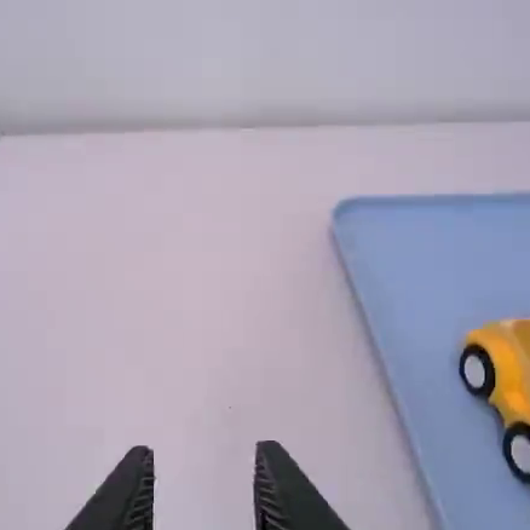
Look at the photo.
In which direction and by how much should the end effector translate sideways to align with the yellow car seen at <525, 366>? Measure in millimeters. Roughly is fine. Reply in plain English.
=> Lining my fingers up with the yellow car seen at <525, 366> takes a sideways move of 156 millimetres to the right.
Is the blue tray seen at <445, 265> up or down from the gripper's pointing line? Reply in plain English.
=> To aim directly at the blue tray seen at <445, 265>, the end effector must shift, in its own frame, down.
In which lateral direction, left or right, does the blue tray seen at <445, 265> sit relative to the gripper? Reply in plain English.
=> The lateral correction needed for the blue tray seen at <445, 265> is to the right.
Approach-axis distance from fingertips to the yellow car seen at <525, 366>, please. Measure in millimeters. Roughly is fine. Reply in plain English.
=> Projected onto the approach axis, the distance from the fingertips to the yellow car seen at <525, 366> comes to 122 millimetres.
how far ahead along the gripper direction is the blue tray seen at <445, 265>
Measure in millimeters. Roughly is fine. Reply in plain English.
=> The along-axis distance from the fingertips to the blue tray seen at <445, 265> works out to 245 millimetres.
